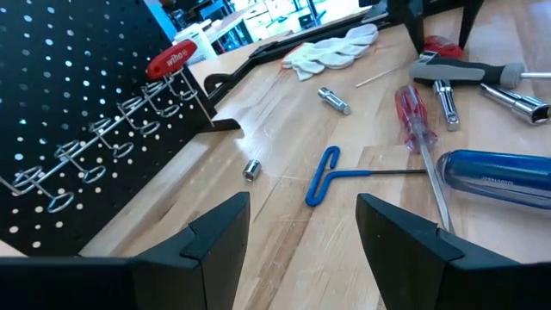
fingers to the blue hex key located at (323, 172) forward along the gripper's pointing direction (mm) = 159
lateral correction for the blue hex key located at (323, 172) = right
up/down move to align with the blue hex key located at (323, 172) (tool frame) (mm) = down 53
